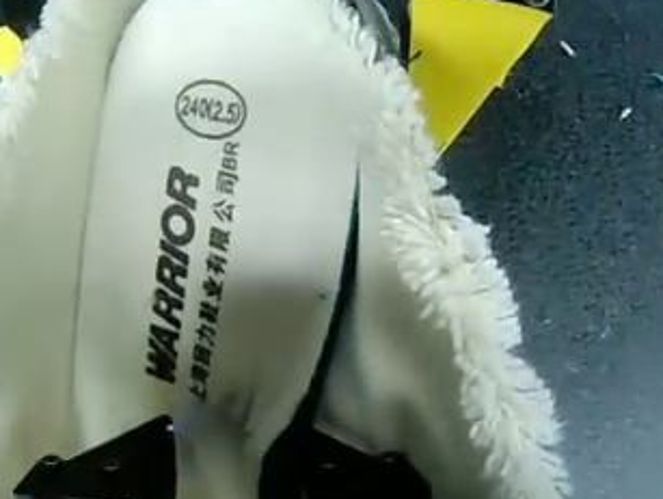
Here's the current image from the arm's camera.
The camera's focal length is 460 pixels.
The 3D distance between the point at (11, 316) and the point at (186, 342) comes to 42 millimeters.
The 3D distance between the point at (443, 487) and the point at (16, 135) comes to 102 millimeters.
The 3D distance between the point at (268, 55) and the point at (126, 173) comes to 43 millimeters.
Seen from the camera, the point at (126, 173) lies at a depth of 97 millimeters.
The point at (443, 487) lies at roughly 67 millimeters from the camera.
Looking through the camera, the point at (186, 342) is about 99 millimeters away.
Measured from the camera, the point at (16, 135) is 72 millimeters away.
Judging by eye, the point at (11, 316) is 84 millimeters from the camera.
